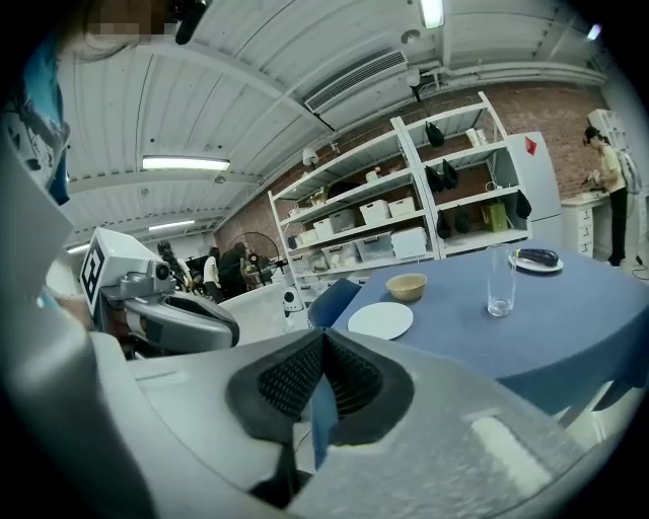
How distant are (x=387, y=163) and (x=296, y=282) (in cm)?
219.1

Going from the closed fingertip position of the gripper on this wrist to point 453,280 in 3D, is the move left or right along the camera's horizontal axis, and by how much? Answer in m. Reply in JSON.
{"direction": "right", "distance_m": 0.410}

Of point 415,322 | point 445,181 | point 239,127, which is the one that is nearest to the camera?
point 415,322

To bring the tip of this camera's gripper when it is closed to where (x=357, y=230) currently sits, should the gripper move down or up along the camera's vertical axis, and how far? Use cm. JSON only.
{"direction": "up", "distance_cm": 32.6}

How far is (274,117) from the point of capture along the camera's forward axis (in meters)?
1.646

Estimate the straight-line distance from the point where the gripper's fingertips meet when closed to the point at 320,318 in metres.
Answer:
0.396

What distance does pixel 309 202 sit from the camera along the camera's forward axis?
258.5cm

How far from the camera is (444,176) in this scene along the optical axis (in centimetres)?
104.9

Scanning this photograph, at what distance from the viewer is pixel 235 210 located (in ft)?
12.751

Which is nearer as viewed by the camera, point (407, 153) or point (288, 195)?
point (407, 153)

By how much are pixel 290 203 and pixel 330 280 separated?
179.5 centimetres

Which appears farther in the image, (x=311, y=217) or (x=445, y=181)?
(x=311, y=217)

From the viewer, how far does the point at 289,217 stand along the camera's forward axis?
228.0cm

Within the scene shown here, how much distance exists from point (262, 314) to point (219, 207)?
15.716 ft

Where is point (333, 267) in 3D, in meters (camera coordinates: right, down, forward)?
(0.111, 0.160, 1.972)

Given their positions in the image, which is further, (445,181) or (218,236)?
(218,236)

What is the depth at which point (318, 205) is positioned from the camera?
184.0 centimetres

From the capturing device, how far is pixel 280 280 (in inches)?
109.33

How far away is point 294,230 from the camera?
9.805 feet

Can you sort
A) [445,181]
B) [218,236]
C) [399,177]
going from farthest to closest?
1. [218,236]
2. [399,177]
3. [445,181]

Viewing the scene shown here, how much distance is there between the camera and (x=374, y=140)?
1.307m

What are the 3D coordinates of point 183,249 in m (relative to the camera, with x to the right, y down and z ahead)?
(-4.810, -0.165, 4.124)

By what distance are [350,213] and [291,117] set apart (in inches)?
66.68

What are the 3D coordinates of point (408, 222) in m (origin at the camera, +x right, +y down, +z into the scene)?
(1.103, -0.426, 1.857)

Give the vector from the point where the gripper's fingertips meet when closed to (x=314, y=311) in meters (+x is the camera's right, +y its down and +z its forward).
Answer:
(-0.024, 0.130, 0.367)

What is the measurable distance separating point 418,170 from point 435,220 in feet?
1.608

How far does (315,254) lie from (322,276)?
16.62 inches
